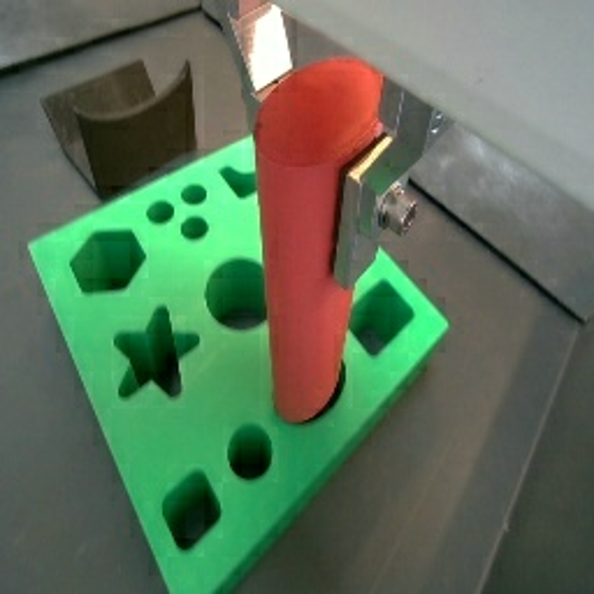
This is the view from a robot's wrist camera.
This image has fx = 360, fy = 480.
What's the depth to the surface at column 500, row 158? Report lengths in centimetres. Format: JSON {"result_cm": 39.8}
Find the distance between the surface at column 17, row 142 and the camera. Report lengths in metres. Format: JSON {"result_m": 0.396}
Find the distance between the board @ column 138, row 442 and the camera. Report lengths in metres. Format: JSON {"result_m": 0.212}
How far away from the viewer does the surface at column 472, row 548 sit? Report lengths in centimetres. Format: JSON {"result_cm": 25.2}
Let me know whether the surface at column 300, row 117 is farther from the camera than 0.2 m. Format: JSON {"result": false}
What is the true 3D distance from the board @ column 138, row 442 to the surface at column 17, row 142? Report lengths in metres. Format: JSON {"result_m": 0.340}
